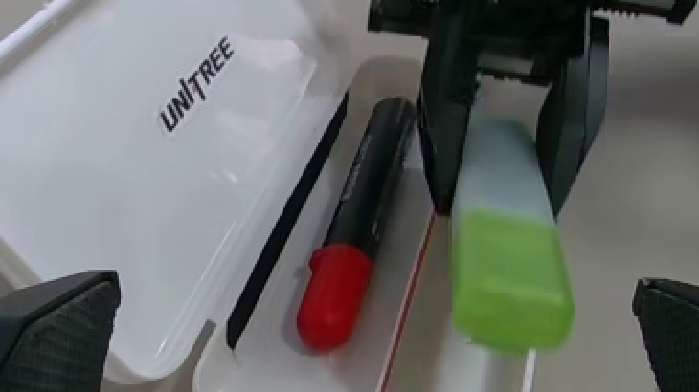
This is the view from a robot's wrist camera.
How wide do my fingers need to spread to hold the red marker? Answer in inches. 0.7 inches
Let me know the depth of the lid. Answer in inches. 8.7 inches
